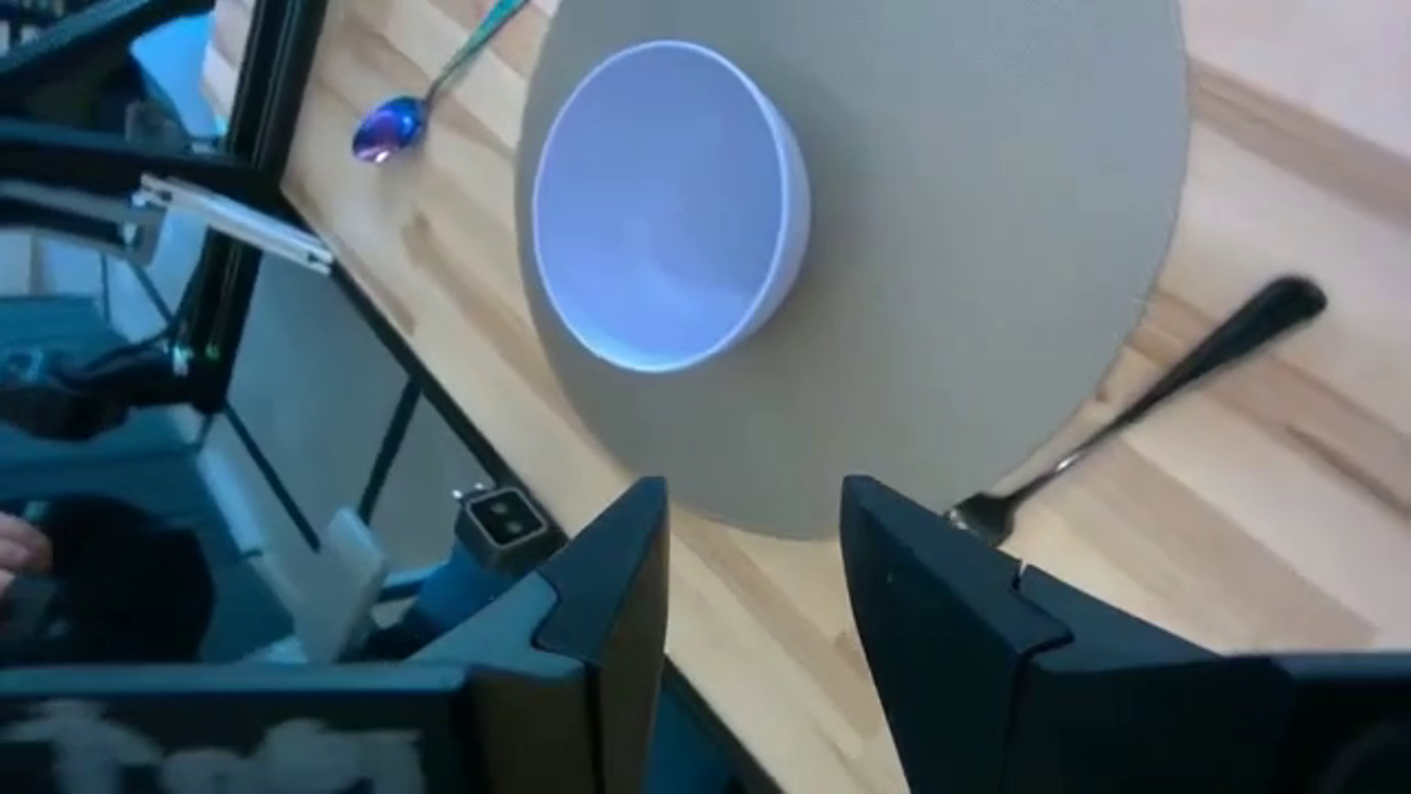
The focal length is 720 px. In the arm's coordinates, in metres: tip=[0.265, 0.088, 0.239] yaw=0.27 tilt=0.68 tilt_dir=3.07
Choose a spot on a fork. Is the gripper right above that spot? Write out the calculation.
Fork: at (1147, 409)
Spot straight below the gripper: (1079, 368)
Offset right in the picture ≈ 0.026 m
Offset up in the picture ≈ -0.015 m
Picture right, in the arm's axes = (cos(yaw), sin(yaw)) = (cos(0.27), sin(0.27)) = (0.964, 0.267)
Picture up, in the arm's axes = (-sin(yaw), cos(yaw)) = (-0.267, 0.964)
Move = offset right × picture right + offset up × picture up = 0.026 × (0.964, 0.267) + (-0.015) × (-0.267, 0.964) = (0.029, -0.008) m
Goal = tip + move = (0.265, 0.088) + (0.029, -0.008) = (0.294, 0.080) m
Length of the move = √(0.029² + (-0.008)²) = 0.030 m
Lined up (within 0.02 m)? 0.030 ≥ 0.02, so no
